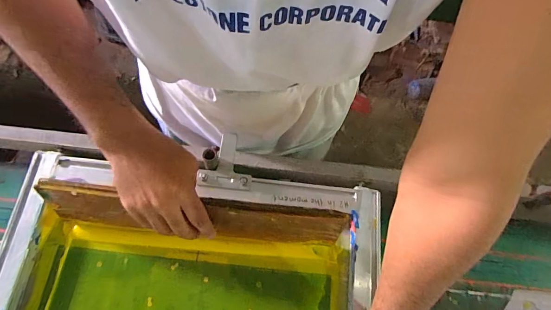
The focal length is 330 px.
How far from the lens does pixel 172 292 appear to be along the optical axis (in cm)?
47.1

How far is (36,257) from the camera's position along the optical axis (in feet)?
1.540

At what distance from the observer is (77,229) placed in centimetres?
48.9

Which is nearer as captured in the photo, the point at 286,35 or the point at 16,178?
the point at 286,35

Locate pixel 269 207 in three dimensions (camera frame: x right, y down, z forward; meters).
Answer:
(-0.008, 0.065, 0.418)

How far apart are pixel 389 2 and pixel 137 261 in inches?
17.97

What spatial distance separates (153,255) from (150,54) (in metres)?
0.301

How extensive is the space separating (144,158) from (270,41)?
19.7 centimetres

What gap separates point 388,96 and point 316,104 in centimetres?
121.5

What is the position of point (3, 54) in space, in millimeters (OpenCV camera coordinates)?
(-1217, -450, 1495)

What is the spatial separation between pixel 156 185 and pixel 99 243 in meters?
0.194

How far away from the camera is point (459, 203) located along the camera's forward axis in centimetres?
26.9

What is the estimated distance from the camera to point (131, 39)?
0.300 metres

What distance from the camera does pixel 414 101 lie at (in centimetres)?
153.7

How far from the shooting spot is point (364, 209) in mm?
507

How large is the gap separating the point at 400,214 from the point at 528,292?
33.3cm

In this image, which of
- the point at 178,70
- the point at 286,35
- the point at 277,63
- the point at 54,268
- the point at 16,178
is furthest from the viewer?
the point at 16,178

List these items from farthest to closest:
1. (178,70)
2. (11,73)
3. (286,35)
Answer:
(11,73) → (178,70) → (286,35)

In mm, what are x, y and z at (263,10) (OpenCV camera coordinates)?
(-9, -104, 240)

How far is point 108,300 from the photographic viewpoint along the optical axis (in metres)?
0.462

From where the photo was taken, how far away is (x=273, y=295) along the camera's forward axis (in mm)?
483

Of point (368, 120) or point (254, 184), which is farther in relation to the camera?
point (368, 120)

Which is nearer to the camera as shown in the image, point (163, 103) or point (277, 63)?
point (277, 63)
